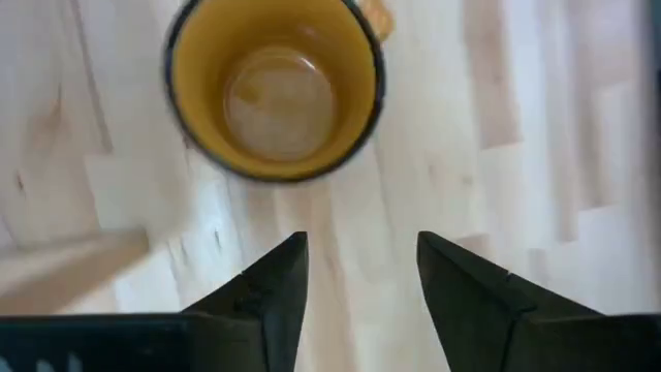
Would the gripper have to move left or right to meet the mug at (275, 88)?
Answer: left
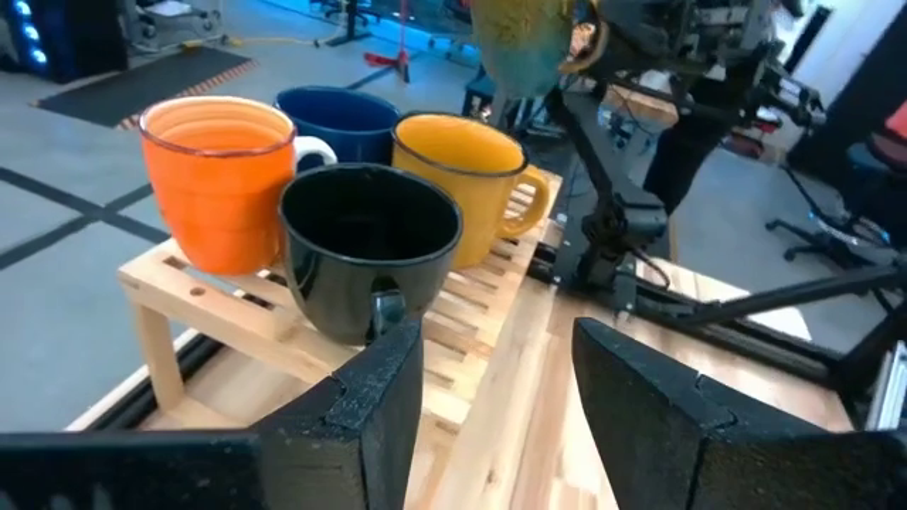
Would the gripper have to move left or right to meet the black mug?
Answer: left
